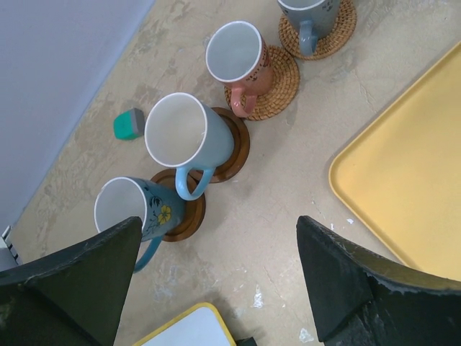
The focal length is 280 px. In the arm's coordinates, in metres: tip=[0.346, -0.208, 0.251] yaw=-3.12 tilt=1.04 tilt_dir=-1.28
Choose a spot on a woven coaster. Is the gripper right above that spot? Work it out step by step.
Woven coaster: at (272, 102)
Where the gripper would land: (301, 220)
Error right in the picture ~ -0.030 m
Error up in the picture ~ 0.157 m
Picture right, in the arm's axes = (cos(yaw), sin(yaw)) = (cos(-3.12), sin(-3.12)) = (-1.000, -0.022)
Picture up, in the arm's axes = (-sin(yaw), cos(yaw)) = (0.022, -1.000)
Move = error right * picture right + error up * picture up = -0.030 * (-1.000, -0.022) + 0.157 * (0.022, -1.000) = (0.033, -0.156) m
Target = tip + move = (0.346, -0.208) + (0.033, -0.156) = (0.379, -0.364) m
Length of the move = sqrt(0.033**2 + (-0.156)**2) = 0.159 m
Lined up (within 0.02 m)? 0.159 >= 0.02, so no
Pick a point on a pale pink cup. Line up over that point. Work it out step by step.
Pale pink cup: at (238, 58)
Where the gripper would land: (301, 220)
Error right in the picture ~ -0.058 m
Error up in the picture ~ 0.199 m
Picture right, in the arm's axes = (cos(yaw), sin(yaw)) = (cos(-3.12), sin(-3.12)) = (-1.000, -0.022)
Picture up, in the arm's axes = (-sin(yaw), cos(yaw)) = (0.022, -1.000)
Move = error right * picture right + error up * picture up = -0.058 * (-1.000, -0.022) + 0.199 * (0.022, -1.000) = (0.062, -0.198) m
Target = tip + move = (0.346, -0.208) + (0.062, -0.198) = (0.408, -0.406) m
Length of the move = sqrt(0.062**2 + (-0.198)**2) = 0.207 m
Lined up to begin with (within 0.02 m)? 0.207 >= 0.02, so no
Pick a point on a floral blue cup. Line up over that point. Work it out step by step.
Floral blue cup: at (125, 197)
Where the gripper would land: (301, 220)
Error right in the picture ~ -0.212 m
Error up in the picture ~ 0.030 m
Picture right, in the arm's axes = (cos(yaw), sin(yaw)) = (cos(-3.12), sin(-3.12)) = (-1.000, -0.022)
Picture up, in the arm's axes = (-sin(yaw), cos(yaw)) = (0.022, -1.000)
Move = error right * picture right + error up * picture up = -0.212 * (-1.000, -0.022) + 0.030 * (0.022, -1.000) = (0.213, -0.025) m
Target = tip + move = (0.346, -0.208) + (0.213, -0.025) = (0.559, -0.233) m
Length of the move = sqrt(0.213**2 + (-0.025)**2) = 0.214 m
Lined up to begin with (within 0.02 m)? 0.214 >= 0.02, so no
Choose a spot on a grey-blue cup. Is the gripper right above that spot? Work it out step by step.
Grey-blue cup: at (312, 17)
Where the gripper would land: (301, 220)
Error right in the picture ~ 0.038 m
Error up in the picture ~ 0.210 m
Picture right, in the arm's axes = (cos(yaw), sin(yaw)) = (cos(-3.12), sin(-3.12)) = (-1.000, -0.022)
Picture up, in the arm's axes = (-sin(yaw), cos(yaw)) = (0.022, -1.000)
Move = error right * picture right + error up * picture up = 0.038 * (-1.000, -0.022) + 0.210 * (0.022, -1.000) = (-0.033, -0.211) m
Target = tip + move = (0.346, -0.208) + (-0.033, -0.211) = (0.313, -0.419) m
Length of the move = sqrt((-0.033)**2 + (-0.211)**2) = 0.214 m
Lined up (within 0.02 m)? 0.214 >= 0.02, so no
